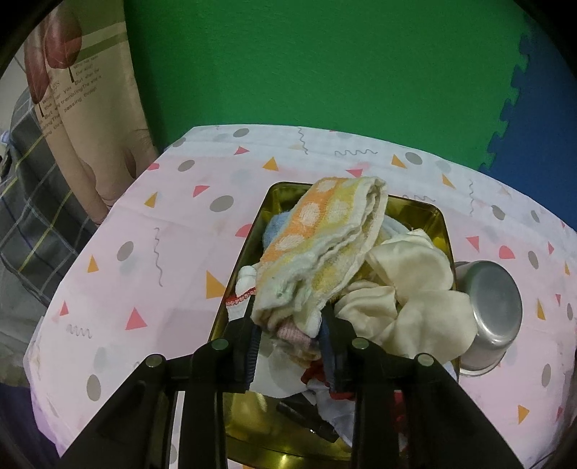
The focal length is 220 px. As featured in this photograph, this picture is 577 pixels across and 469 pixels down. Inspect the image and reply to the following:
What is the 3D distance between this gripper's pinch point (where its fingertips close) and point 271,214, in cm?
10.7

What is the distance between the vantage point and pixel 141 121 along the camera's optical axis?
1.269 feet

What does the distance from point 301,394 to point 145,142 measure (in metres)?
0.595

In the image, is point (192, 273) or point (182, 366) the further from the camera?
point (192, 273)

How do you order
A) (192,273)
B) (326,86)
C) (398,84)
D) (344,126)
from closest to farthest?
(192,273) → (398,84) → (326,86) → (344,126)

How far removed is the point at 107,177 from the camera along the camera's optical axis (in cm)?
32.5

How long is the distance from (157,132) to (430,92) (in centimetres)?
65.8

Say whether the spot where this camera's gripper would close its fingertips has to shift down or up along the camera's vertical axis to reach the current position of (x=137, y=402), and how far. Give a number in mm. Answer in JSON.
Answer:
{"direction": "down", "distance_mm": 16}

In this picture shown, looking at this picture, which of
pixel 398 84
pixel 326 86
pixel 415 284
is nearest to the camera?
pixel 415 284

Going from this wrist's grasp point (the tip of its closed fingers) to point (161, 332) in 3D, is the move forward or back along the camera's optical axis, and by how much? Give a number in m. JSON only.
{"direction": "forward", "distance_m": 0.052}

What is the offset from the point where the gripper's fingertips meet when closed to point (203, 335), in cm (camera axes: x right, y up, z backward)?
(-7.6, -4.8, -5.2)

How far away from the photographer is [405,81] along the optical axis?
24.4cm

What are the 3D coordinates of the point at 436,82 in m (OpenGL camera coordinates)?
(0.236, 0.257, -0.220)

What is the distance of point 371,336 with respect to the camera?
0.312 feet

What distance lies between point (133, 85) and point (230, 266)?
48.0 centimetres

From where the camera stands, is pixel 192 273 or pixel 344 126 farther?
pixel 344 126

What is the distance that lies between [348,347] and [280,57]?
418mm

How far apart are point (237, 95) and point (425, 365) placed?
48.2cm

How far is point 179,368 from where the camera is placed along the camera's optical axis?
0.068 metres

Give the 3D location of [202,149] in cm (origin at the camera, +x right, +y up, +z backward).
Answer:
(-15.6, 17.8, -36.4)

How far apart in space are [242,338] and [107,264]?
0.277 metres

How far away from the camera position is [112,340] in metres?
0.174

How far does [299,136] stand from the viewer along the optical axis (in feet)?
1.158

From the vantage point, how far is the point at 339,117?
1.117 feet

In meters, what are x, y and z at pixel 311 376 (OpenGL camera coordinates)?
(0.013, -0.071, -0.106)

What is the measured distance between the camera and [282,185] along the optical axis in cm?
21.5

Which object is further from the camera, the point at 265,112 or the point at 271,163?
the point at 265,112
